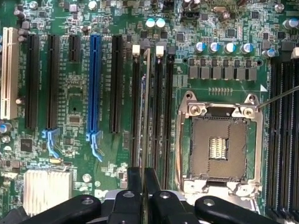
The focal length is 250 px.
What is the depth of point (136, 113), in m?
0.232
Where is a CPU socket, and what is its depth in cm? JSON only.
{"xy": [220, 148], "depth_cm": 22.8}
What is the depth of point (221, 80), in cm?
22.8
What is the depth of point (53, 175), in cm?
23.2
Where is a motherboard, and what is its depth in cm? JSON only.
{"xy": [72, 109], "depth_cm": 24.1}
